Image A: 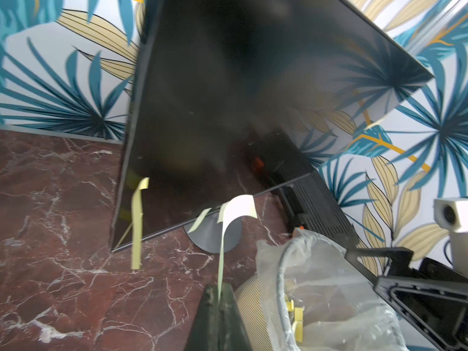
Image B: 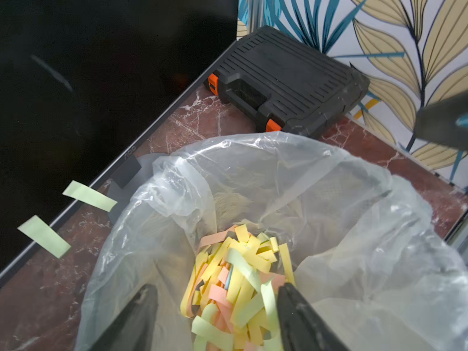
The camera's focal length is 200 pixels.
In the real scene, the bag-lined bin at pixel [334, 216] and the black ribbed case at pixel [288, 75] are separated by 43.2 cm, point to point.
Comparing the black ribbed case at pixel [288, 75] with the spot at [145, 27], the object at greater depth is the black ribbed case at pixel [288, 75].
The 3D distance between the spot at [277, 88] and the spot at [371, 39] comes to 22.7 cm.
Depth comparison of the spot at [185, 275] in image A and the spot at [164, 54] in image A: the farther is the spot at [185, 275] in image A.
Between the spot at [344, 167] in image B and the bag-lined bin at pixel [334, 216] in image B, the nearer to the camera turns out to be the spot at [344, 167] in image B.
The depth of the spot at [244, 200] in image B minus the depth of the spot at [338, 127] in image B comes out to -29.5 cm.
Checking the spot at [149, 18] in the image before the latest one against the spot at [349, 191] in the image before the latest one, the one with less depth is the spot at [149, 18] in the image before the latest one.
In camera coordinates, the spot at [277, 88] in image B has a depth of 51.2 cm.
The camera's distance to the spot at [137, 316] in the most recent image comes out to 7.0 cm.
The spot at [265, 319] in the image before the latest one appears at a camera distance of 29.1 cm.
